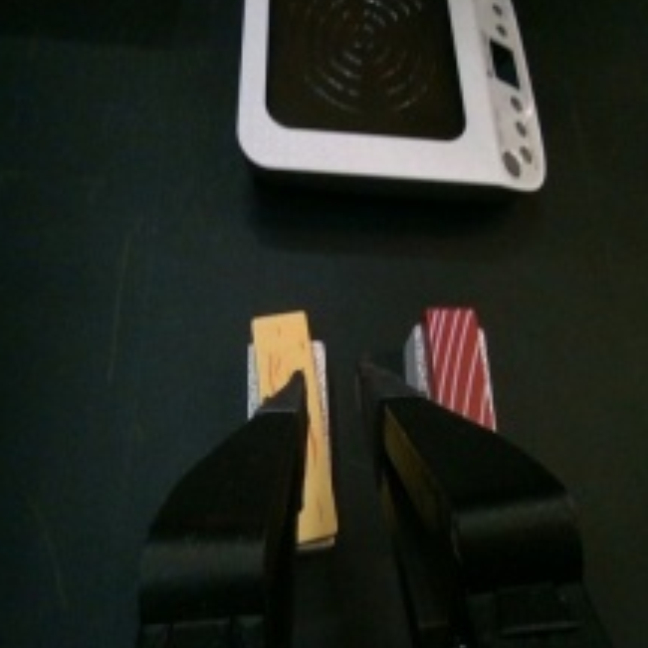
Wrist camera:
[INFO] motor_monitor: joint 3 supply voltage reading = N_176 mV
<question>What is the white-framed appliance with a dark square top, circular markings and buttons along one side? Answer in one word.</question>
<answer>Cooktop</answer>
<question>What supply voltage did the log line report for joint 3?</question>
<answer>N_176 mV</answer>
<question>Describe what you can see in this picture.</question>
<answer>Two dark gripper fingers reach over a dark surface toward a yellow-topped piece and a red piece with white stripes, both on speckled white bases, with a white-framed portable cooktop behind them.</answer>
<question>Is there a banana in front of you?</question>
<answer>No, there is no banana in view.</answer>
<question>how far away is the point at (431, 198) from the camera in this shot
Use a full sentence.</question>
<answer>Along the camera's viewing axis, the point at (431, 198) is 26.3 centimetres out.</answer>
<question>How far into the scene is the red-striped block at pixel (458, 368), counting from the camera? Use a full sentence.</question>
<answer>Measured from the camera, the red-striped block at pixel (458, 368) is 21.3 centimetres away.</answer>
